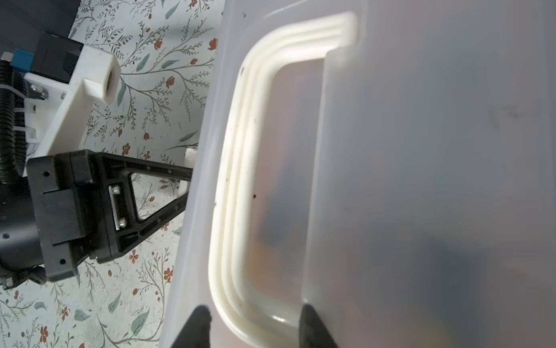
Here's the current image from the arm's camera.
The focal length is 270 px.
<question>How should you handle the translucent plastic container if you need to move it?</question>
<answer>Grip it firmly and move it slowly.</answer>
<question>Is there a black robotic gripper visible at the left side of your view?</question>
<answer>Yes, there is.</answer>
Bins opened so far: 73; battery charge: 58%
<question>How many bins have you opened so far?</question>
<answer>73 bins</answer>
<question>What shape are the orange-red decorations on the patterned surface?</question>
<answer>Small flowers</answer>
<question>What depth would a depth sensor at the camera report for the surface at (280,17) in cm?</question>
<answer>13.4 cm.</answer>
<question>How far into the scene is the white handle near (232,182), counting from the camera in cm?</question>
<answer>12.7 cm.</answer>
